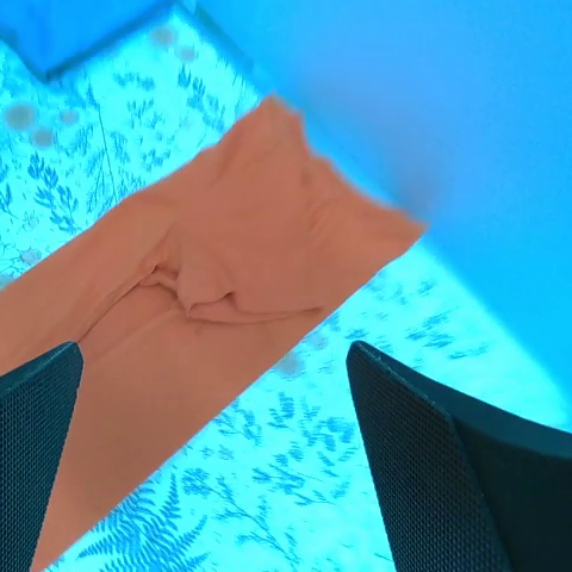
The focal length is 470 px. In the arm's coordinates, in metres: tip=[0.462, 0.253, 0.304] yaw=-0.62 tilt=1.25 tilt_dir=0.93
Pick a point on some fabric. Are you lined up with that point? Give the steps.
Fabric: at (201, 279)
Where the gripper would land if lowered straight down: (198, 431)
Offset right in the image: about 0.001 m
Offset up in the image: about 0.133 m
Image right, in the arm's axes = (cos(yaw), sin(yaw)) = (cos(-0.62), sin(-0.62)) = (0.814, -0.581)
Image up, in the arm's axes = (-sin(yaw), cos(yaw)) = (0.581, 0.814)
Move = offset right * image right + offset up * image up = 0.001 * (0.814, -0.581) + 0.133 * (0.581, 0.814) = (0.078, 0.108) m
New position = tip + move = (0.462, 0.253) + (0.078, 0.108) = (0.540, 0.361) m
Length of the move = sqrt(0.078^2 + 0.108^2) = 0.133 m
Lined up (within 0.02 m)? 0.133 >= 0.02, so no
